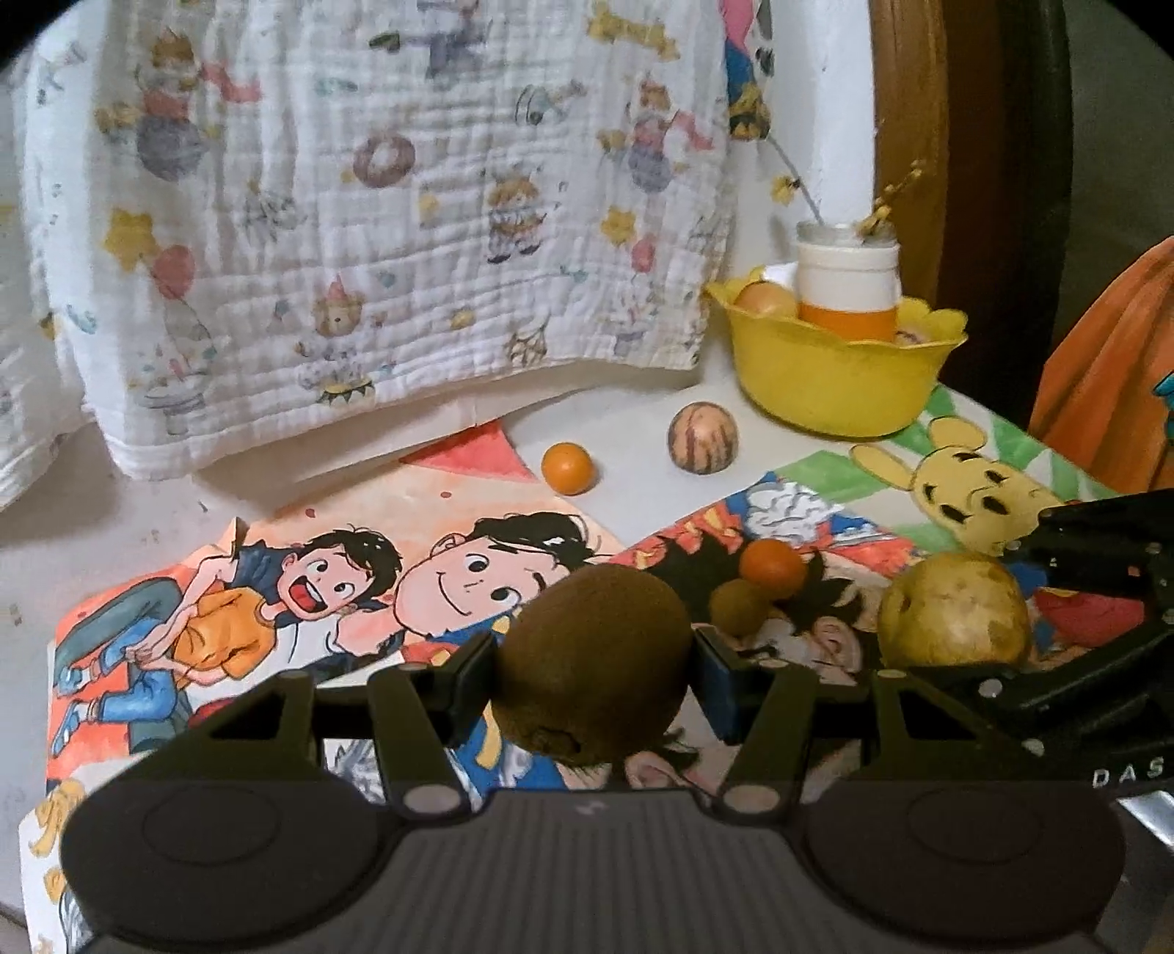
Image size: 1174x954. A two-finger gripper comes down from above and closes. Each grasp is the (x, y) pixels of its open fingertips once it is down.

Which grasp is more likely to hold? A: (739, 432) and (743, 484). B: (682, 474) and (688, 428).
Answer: B

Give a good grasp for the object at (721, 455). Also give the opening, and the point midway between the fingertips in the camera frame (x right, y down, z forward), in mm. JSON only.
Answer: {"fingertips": [[649, 440], [757, 461]], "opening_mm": 79, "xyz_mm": [76, -40, 370]}

